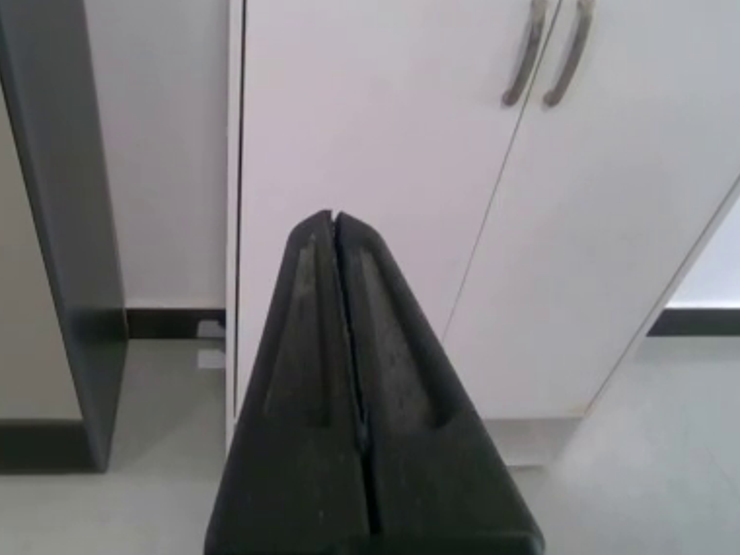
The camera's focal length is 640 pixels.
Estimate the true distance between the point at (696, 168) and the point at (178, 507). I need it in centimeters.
71.4 centimetres
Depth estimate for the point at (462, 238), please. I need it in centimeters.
65.0 centimetres
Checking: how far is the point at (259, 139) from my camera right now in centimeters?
52.9 centimetres
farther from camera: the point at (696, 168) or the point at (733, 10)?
the point at (696, 168)
